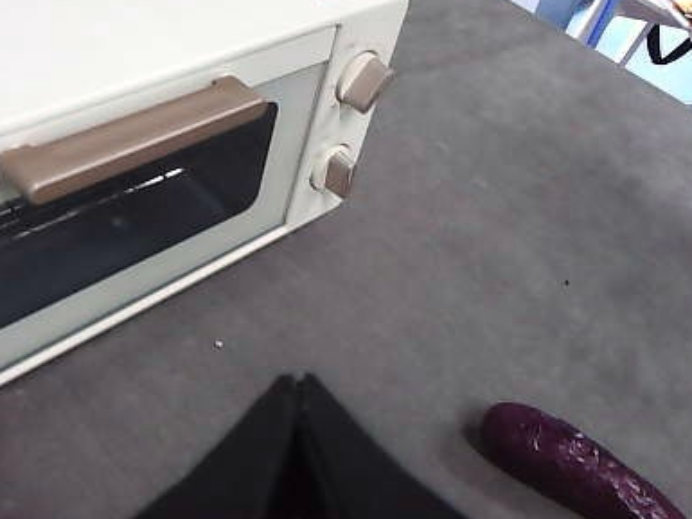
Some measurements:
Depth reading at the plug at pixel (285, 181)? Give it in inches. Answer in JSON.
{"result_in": null}
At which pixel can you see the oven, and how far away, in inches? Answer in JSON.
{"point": [51, 112], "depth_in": 13.6}
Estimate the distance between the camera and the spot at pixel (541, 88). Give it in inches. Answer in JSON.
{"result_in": 34.6}
